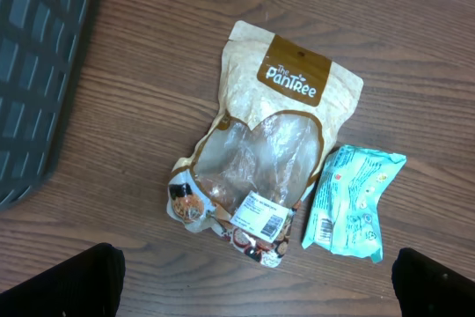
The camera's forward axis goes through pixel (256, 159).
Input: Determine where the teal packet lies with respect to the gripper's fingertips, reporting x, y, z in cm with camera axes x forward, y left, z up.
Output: (19.0, -10.7, 2.3)
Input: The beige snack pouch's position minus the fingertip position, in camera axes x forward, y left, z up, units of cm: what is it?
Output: (17.9, 1.4, 0.8)
